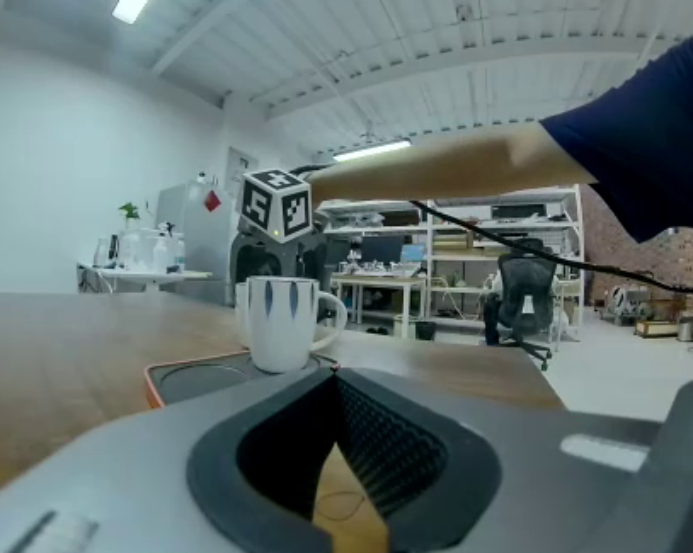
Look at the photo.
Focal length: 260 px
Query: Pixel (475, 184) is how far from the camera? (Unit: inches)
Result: 11.5
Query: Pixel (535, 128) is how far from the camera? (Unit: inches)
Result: 9.5
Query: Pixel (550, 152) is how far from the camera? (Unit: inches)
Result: 9.1
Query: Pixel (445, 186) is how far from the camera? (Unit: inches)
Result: 12.0
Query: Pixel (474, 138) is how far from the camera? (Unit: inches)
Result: 10.9
